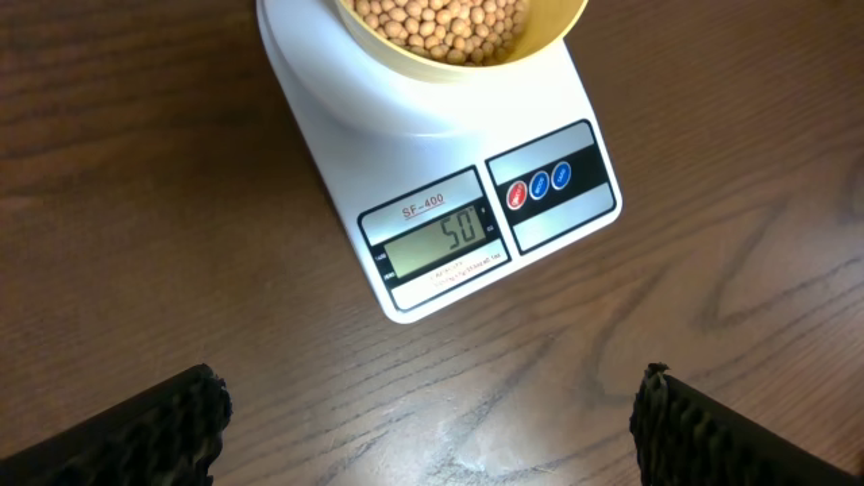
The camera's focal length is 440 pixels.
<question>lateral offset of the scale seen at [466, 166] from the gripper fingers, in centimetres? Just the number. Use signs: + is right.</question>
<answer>1.6</answer>
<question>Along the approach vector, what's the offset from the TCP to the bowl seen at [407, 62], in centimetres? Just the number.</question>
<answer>11.0</answer>
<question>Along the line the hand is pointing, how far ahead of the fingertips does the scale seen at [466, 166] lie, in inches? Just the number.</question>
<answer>6.0</answer>
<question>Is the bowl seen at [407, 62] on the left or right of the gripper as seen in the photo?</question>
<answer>left</answer>
